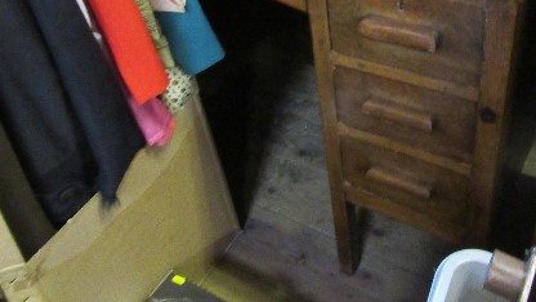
> what is distance between the desk drawer seen at column 407, row 31 and the wooden desk seen at column 392, row 25
A: 1 centimeter
B: 3 centimeters
C: 2 centimeters
B: 3 centimeters
> From the camera's point of view, how much farther is the desk leg seen at column 329, row 119 than the wooden desk seen at column 392, row 25?
A: 15 centimeters
B: 28 centimeters
B: 28 centimeters
> Tell me if the spot at pixel column 19, row 35 is nearer to the camera than 100 centimeters.
A: Yes
B: No
B: No
